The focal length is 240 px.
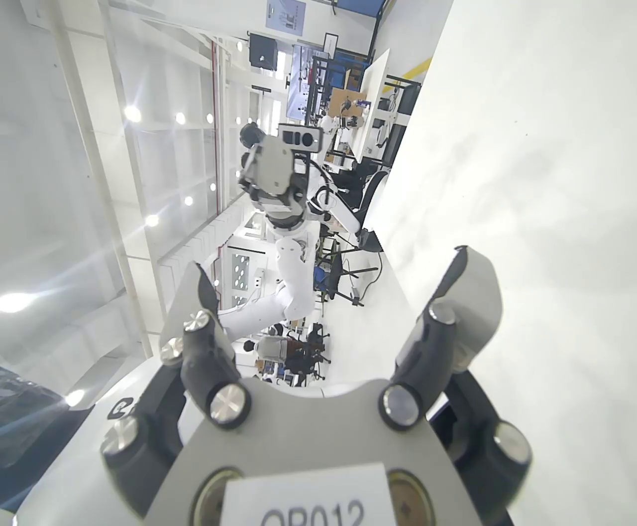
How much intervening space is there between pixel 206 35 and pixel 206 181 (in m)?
2.924

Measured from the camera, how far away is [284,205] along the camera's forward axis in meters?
0.296

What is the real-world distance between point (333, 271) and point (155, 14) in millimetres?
5286

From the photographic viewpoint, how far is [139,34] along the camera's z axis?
3349mm

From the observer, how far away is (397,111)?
2.354m

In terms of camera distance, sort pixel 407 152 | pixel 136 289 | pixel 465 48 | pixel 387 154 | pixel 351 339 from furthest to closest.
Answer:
pixel 136 289 > pixel 351 339 > pixel 387 154 > pixel 407 152 > pixel 465 48

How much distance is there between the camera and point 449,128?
0.372 meters

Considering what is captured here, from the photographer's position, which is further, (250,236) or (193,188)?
(250,236)

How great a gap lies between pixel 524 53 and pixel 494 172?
0.133m

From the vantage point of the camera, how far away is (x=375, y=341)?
2264mm

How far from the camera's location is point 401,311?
1.868m

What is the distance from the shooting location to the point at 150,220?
4.088 meters

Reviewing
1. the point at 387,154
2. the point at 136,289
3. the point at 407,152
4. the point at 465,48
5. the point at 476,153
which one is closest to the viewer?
the point at 476,153

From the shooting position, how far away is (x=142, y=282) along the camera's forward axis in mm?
4179

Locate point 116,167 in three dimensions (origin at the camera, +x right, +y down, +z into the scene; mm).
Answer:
(-3002, -1225, 3191)

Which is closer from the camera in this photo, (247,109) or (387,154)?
(387,154)

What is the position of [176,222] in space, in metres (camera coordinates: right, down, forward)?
(-3.155, -0.630, 4.782)

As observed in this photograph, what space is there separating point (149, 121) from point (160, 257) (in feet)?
8.277

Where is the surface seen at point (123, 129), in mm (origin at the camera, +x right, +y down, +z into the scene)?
(-2702, -1656, 2964)

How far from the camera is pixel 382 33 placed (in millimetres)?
3895

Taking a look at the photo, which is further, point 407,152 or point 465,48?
point 407,152

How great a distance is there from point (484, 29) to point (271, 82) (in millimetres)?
6439

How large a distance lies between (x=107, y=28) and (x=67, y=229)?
2562 mm
